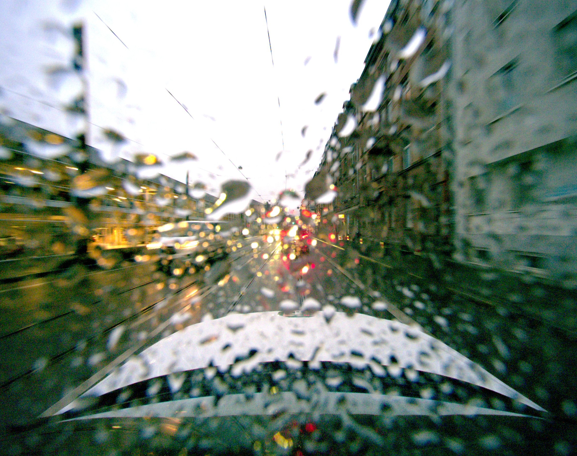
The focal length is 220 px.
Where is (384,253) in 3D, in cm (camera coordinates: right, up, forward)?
(460, -120, 1045)

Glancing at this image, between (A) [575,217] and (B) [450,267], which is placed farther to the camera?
(B) [450,267]

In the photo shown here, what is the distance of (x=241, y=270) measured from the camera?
26.4ft

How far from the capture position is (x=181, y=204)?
26253mm

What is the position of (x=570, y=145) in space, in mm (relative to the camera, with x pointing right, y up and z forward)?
(6957, 2020, 5285)

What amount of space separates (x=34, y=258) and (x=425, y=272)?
1857 cm

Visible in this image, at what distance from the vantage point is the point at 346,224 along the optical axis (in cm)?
2761

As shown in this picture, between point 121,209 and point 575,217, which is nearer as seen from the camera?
point 575,217

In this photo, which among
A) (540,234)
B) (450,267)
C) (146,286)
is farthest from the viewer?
(146,286)

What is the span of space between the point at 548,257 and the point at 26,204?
873 inches

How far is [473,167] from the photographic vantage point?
7.43 metres

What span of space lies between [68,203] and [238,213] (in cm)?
4118

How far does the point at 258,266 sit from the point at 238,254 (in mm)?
4624

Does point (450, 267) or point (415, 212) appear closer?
point (450, 267)

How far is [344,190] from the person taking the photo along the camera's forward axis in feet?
92.0

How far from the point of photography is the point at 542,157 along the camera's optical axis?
5.88 meters

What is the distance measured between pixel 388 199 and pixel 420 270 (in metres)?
9.26

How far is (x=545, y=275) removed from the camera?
19.2 ft

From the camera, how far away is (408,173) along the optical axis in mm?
12828

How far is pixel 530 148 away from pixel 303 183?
2998cm

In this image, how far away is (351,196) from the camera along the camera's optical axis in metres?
24.7

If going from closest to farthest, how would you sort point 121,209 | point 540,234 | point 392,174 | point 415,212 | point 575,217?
point 575,217
point 540,234
point 415,212
point 392,174
point 121,209

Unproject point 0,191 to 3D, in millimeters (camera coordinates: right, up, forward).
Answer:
(-13624, 1702, 10619)
